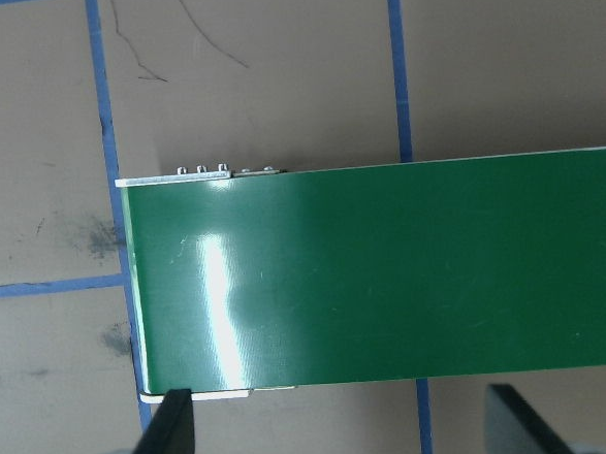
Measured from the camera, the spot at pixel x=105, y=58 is 15.2 in away.
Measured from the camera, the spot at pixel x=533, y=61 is 14.8 in away.
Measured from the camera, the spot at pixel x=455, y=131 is 15.1 in away.
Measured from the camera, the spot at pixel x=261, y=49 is 15.0 in away.
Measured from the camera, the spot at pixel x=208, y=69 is 15.2 in away.
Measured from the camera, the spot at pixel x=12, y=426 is 16.7 in away.
